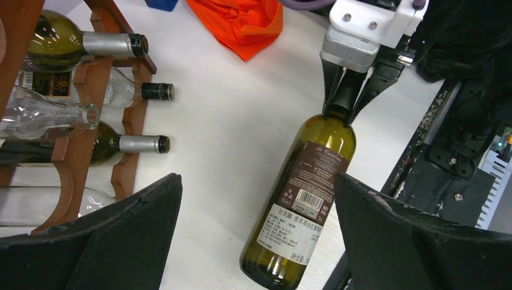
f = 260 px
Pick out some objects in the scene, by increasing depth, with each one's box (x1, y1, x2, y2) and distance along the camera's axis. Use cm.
- clear glass bottle: [0, 86, 100, 140], 27.5 cm
- wooden wine rack: [0, 0, 156, 234], 28.3 cm
- clear glass bottle: [0, 187, 115, 227], 39.9 cm
- clear glass bottle: [16, 67, 174, 110], 40.9 cm
- orange cloth: [187, 0, 283, 61], 43.4 cm

